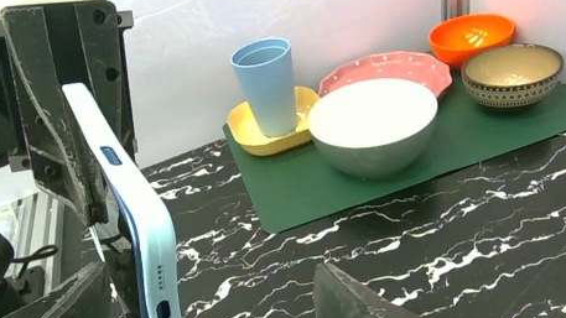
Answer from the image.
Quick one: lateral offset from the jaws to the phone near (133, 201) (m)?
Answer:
0.026 m left
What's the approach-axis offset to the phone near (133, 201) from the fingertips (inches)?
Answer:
~0.9 in
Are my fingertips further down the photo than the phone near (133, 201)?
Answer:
yes
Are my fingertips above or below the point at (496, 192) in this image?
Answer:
below
